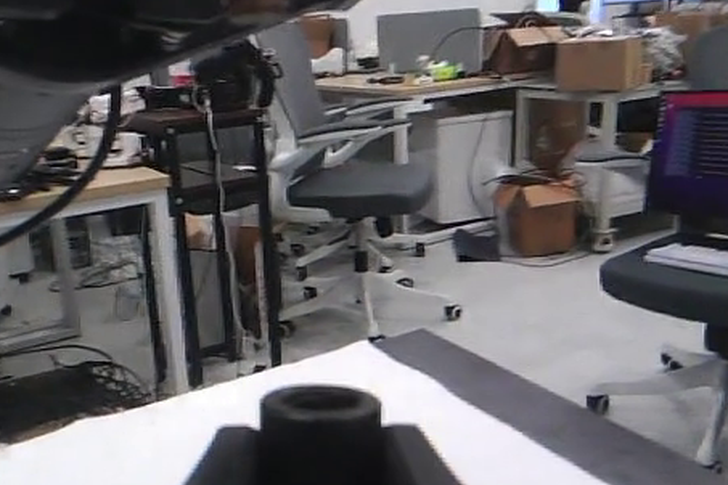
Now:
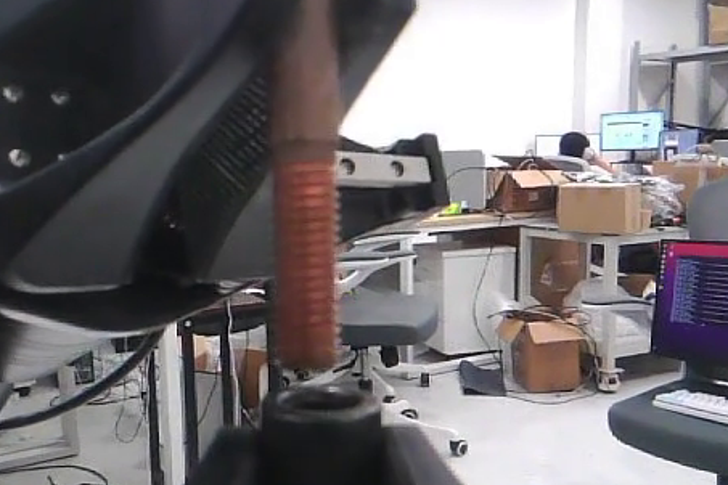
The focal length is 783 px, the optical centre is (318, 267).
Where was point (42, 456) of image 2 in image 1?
[45, 338]
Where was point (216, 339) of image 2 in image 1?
[209, 218]
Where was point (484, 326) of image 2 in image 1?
[479, 194]
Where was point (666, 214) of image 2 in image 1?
[666, 67]
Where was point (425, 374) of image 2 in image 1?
[420, 244]
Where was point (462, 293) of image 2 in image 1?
[457, 161]
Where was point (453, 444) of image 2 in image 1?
[448, 308]
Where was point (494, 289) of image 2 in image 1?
[489, 156]
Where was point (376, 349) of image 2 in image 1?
[371, 220]
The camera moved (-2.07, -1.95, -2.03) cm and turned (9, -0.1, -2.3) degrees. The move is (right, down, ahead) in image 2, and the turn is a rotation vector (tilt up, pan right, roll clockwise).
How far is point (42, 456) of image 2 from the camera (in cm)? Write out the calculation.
In image 1: (45, 338)
Lens distortion: small
With the camera's turn undone = (45, 338) rotated by (-9, 0.1, 2.3) degrees = (34, 453)
Disparity in x = 34 - 42 = -8 px, too small to triangulate
Depth by eye: about 283.8 cm
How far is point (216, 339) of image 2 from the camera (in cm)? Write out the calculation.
In image 1: (209, 218)
Lens distortion: small
With the camera's turn undone = (209, 218) rotated by (-9, 0.1, 2.3) degrees = (210, 337)
Disparity in x = 210 - 216 = -6 px, too small to triangulate
Depth by eye: about 263.0 cm
